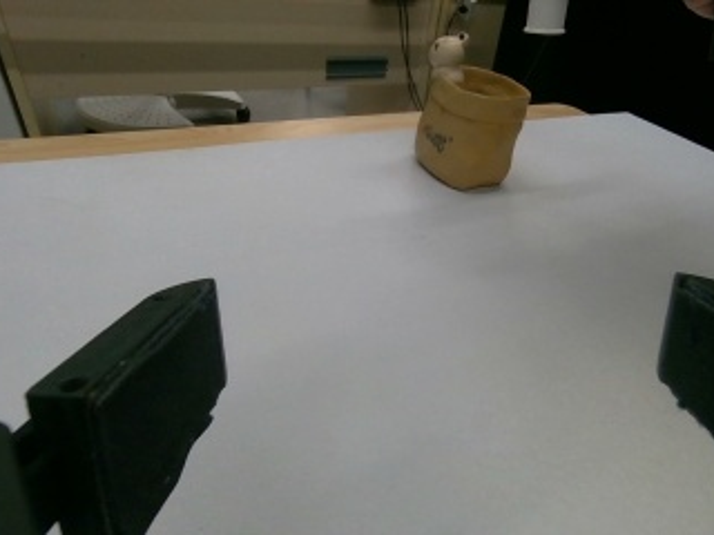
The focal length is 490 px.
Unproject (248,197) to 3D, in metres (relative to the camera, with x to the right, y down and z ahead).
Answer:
(-0.076, -0.050, 0.348)

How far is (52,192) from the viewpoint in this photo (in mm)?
331

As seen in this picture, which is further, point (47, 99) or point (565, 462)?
point (47, 99)

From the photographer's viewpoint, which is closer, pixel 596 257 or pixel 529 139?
pixel 596 257

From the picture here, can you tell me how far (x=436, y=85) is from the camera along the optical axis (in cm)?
36.9

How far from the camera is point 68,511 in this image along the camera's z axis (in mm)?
63

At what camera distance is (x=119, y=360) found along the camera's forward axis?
67mm

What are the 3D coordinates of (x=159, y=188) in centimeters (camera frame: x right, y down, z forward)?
(-13.7, -5.5, 34.8)

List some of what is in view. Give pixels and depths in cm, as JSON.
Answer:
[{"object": "single tan pot", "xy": [471, 128], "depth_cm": 35.5}]

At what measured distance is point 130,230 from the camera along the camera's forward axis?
30.3cm

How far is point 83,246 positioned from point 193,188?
0.289 ft

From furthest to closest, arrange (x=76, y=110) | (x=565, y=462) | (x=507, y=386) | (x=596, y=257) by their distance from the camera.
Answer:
1. (x=76, y=110)
2. (x=596, y=257)
3. (x=507, y=386)
4. (x=565, y=462)

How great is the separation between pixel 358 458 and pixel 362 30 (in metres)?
1.511

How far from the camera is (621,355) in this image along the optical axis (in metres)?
0.247

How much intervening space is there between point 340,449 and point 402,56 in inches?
62.45

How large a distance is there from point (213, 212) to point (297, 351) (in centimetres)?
13.8

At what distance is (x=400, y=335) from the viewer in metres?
0.248

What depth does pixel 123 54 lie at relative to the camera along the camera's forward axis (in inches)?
49.70
